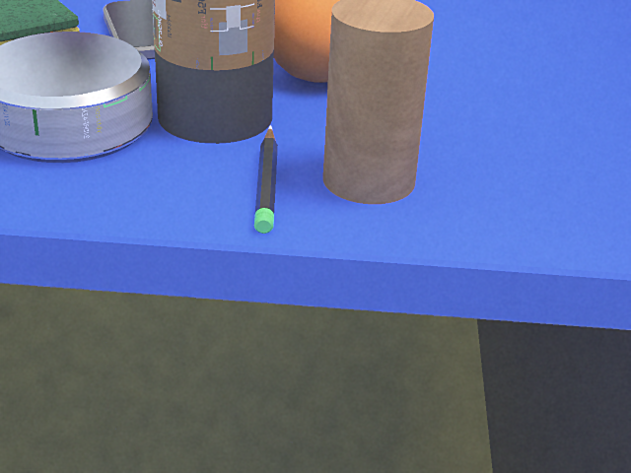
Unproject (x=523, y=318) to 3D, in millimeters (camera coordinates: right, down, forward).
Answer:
(91, 36, 451)

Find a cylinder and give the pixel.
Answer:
[376, 98]

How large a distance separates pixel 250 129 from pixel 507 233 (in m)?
0.143

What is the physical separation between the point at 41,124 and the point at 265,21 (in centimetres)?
11.7

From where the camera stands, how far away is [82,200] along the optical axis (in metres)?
0.467

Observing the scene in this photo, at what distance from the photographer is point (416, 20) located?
0.440 metres

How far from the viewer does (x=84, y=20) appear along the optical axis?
642 millimetres

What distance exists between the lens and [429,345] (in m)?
1.858

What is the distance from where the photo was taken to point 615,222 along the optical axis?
470 mm

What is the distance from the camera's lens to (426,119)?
1.798 ft

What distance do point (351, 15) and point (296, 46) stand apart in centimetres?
11.0

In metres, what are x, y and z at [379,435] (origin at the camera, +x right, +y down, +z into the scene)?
(0.103, 0.321, 1.663)

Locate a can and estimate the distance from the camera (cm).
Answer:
(72, 97), 47.6 cm

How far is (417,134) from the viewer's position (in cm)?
46.7

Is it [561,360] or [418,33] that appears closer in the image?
[418,33]

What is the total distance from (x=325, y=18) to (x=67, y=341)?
4.562 ft

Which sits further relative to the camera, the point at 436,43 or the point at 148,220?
the point at 436,43

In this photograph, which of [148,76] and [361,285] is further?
[148,76]

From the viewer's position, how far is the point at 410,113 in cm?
45.5
